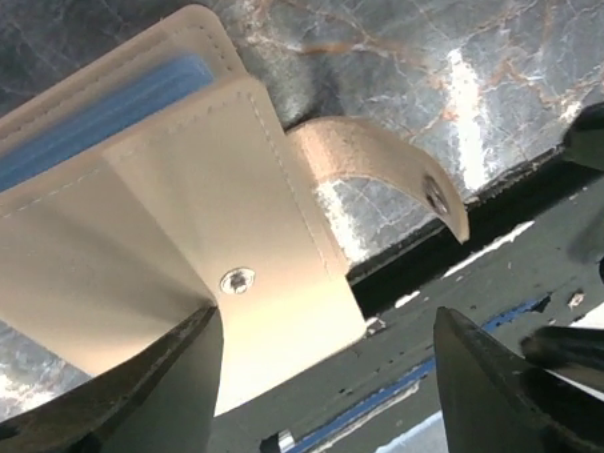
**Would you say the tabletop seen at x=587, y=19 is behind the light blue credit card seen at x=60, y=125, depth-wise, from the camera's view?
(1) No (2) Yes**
(2)

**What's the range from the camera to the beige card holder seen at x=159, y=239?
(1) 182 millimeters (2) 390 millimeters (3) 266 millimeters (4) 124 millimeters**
(4)

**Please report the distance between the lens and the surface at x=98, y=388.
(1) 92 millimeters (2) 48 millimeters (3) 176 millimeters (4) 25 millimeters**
(1)

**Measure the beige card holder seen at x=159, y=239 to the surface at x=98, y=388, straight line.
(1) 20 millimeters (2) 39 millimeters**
(2)

